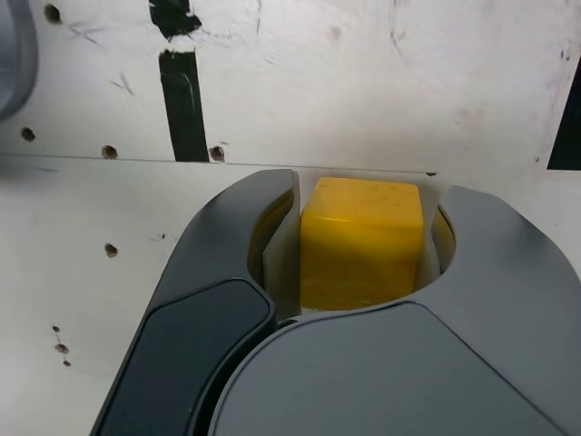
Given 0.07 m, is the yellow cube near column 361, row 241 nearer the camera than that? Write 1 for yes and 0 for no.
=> 0
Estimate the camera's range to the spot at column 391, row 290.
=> around 11.7 cm
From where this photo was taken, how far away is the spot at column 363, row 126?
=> around 16.7 cm
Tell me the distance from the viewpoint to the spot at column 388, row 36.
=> around 14.9 cm
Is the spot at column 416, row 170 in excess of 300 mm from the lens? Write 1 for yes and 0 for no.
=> 0
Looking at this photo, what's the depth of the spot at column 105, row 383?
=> around 28.1 cm
